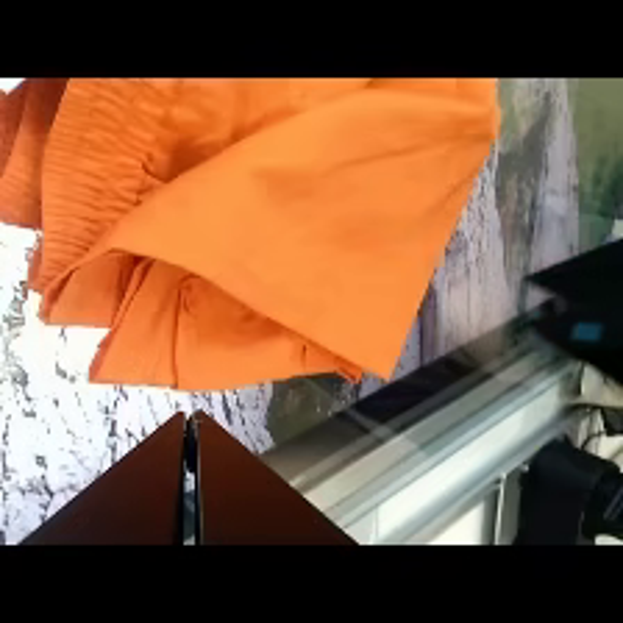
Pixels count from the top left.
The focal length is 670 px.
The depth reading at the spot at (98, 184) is 34 centimetres.
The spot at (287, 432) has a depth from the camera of 53 centimetres.
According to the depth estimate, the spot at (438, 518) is 67 centimetres from the camera.
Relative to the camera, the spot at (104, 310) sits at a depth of 38 centimetres.
